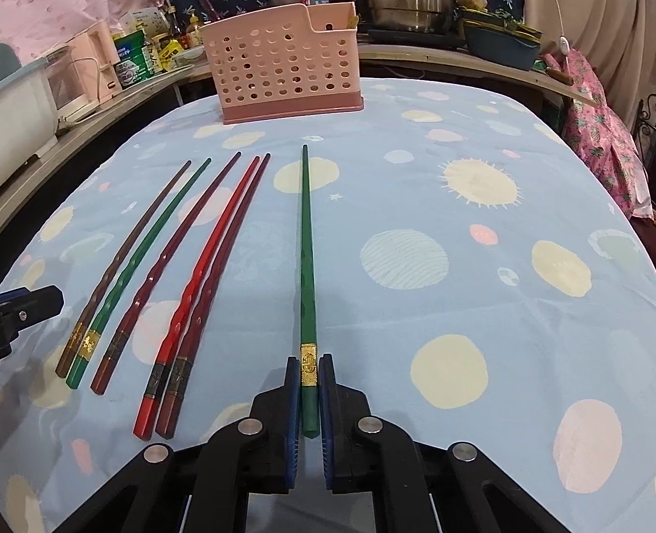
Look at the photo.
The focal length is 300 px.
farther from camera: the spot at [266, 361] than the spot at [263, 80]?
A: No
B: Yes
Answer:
A
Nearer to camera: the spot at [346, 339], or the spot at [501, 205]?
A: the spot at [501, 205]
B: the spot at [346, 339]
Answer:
B
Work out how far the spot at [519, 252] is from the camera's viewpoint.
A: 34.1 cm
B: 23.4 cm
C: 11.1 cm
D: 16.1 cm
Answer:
D
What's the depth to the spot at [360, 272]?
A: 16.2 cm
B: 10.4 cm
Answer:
A
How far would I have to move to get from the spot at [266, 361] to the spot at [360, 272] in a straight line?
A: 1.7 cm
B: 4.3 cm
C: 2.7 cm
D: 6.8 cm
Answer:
D
